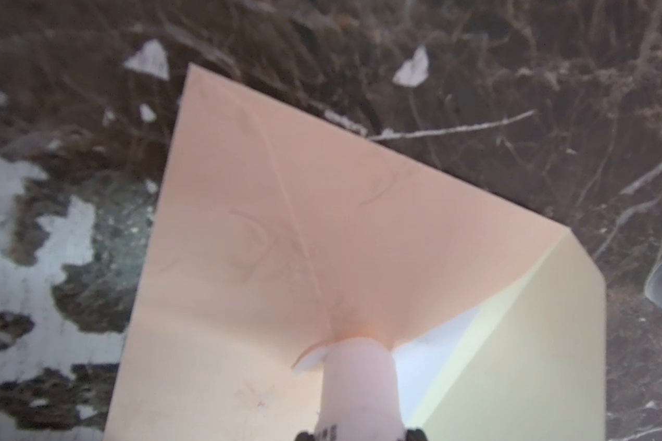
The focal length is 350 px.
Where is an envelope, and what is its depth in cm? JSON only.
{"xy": [314, 240], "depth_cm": 9.0}
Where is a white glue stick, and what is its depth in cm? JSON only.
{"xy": [360, 431], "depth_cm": 8.2}
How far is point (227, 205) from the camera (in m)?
0.081
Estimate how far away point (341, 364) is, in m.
0.099
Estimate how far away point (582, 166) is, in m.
0.103
